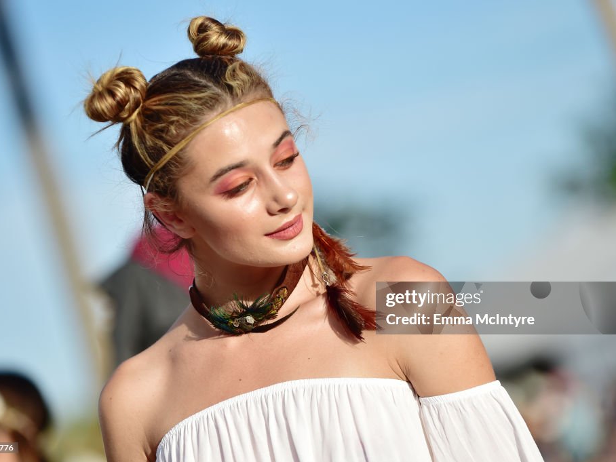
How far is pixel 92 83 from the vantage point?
6.90 ft

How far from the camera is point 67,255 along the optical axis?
25.9ft

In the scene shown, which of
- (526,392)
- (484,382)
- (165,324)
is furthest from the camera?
(526,392)

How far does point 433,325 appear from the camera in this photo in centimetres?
178

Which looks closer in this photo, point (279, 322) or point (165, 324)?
point (279, 322)

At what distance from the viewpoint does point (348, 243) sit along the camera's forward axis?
212 centimetres

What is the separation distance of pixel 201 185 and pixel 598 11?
6.77 metres

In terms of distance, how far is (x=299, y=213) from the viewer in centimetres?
187

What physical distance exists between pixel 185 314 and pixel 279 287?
1.21ft

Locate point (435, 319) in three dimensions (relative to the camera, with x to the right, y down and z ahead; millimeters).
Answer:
(294, 203, 1775)

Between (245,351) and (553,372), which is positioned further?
(553,372)

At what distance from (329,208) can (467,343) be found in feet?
26.2

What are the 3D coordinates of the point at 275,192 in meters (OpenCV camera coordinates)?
(-0.08, -0.09, 1.83)

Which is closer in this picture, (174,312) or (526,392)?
(174,312)

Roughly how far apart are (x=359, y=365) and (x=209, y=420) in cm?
41

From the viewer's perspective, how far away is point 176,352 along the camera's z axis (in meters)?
2.11

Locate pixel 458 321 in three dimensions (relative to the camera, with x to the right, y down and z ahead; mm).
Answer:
(348, 208, 1777)

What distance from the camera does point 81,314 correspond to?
792 centimetres

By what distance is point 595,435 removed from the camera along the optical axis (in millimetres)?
5898

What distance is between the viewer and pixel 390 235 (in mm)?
10750

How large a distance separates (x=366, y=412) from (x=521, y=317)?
0.75 m

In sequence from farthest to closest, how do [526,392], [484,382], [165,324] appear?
1. [526,392]
2. [165,324]
3. [484,382]

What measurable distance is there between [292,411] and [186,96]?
2.68 feet
